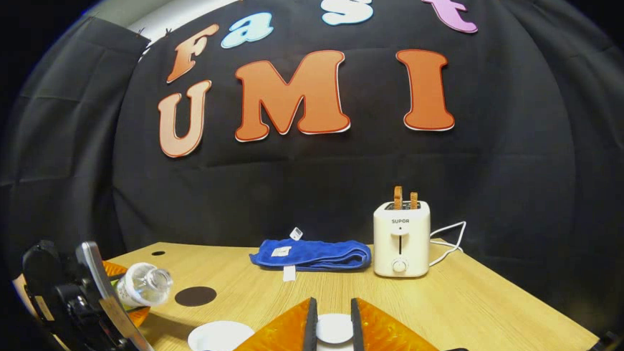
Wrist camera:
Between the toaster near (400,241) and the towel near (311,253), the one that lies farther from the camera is the towel.
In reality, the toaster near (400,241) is 4.4 inches wide.
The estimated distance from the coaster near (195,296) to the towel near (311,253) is 12.0 inches.
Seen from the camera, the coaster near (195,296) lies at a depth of 14.5 inches.
